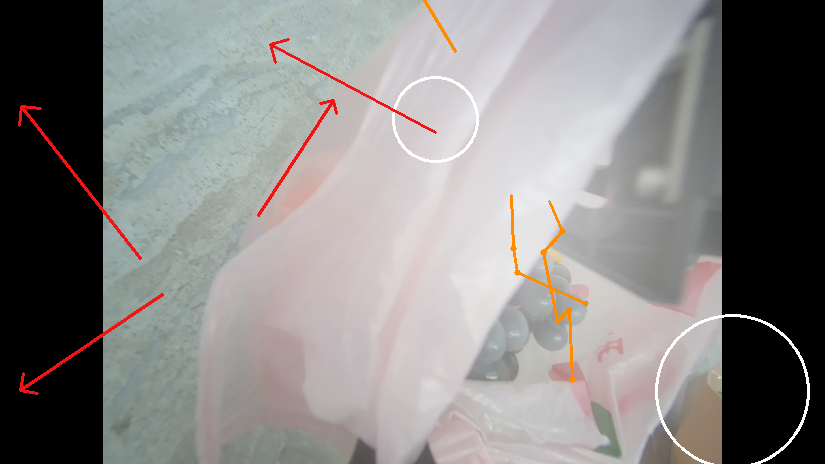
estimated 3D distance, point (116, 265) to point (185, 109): 0.08m
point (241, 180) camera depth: 0.14m
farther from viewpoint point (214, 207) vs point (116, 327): point (214, 207)
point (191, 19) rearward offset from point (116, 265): 0.04m
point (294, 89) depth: 0.17m
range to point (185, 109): 0.13m
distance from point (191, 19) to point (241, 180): 0.10m
